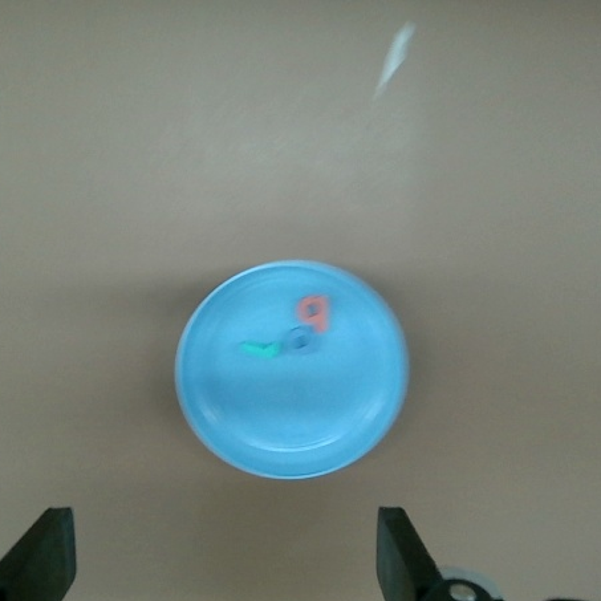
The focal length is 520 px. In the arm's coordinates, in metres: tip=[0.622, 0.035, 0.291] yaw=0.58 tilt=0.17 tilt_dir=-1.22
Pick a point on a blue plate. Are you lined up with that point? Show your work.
Blue plate: pixel (292, 361)
Where the gripper would land: (261, 309)
Gap right in the picture ≈ 0.027 m
Gap up in the picture ≈ -0.048 m
Picture right, in the arm's axes = (cos(yaw), sin(yaw)) = (cos(0.58), sin(0.58)) = (0.836, 0.548)
Picture up, in the arm's axes = (-sin(yaw), cos(yaw)) = (-0.548, 0.836)
Move = gap right × picture right + gap up × picture up = 0.027 × (0.836, 0.548) + (-0.048) × (-0.548, 0.836) = (0.049, -0.025) m
Target = tip + move = (0.622, 0.035) + (0.049, -0.025) = (0.671, 0.010) m
Length of the move = √(0.049² + (-0.025)²) = 0.055 m
Lined up (within 0.02 m)? 0.055 ≥ 0.02, so no
